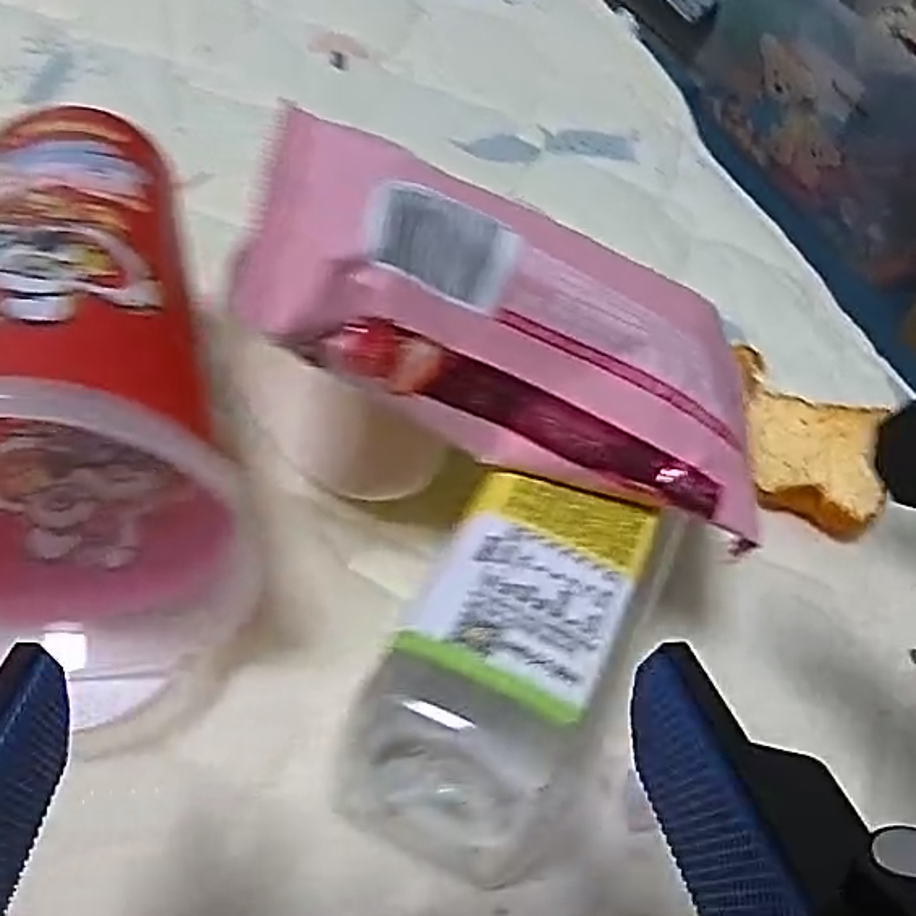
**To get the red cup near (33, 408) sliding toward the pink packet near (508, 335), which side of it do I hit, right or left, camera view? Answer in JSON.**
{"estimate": "left"}

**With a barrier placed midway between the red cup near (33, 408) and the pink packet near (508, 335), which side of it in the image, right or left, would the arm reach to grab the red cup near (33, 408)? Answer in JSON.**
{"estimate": "left"}

